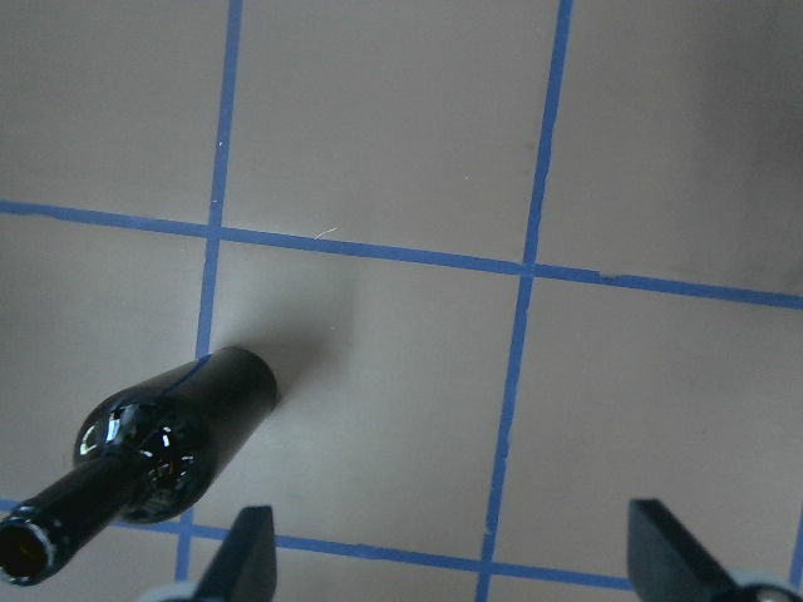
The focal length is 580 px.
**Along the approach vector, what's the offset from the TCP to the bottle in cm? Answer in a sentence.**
The forward offset of the bottle from the gripper's fingertips along the tool axis is 12.7 cm.

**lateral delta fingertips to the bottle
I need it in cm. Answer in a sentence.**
The off-center distance of the bottle from the gripper centerline is 13.5 cm to the left.

